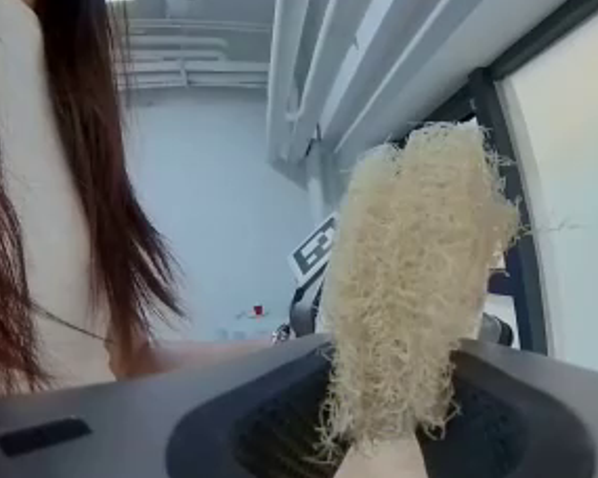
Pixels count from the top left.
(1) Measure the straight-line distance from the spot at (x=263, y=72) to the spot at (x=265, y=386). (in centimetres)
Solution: The distance is about 313.7cm.
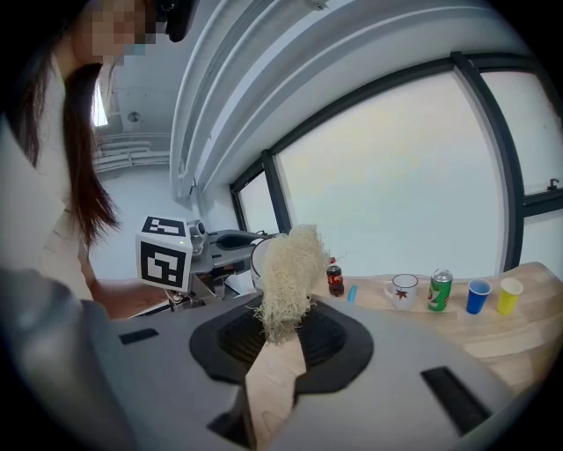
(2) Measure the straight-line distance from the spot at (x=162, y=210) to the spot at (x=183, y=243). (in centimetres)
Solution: The distance is about 293.1cm.
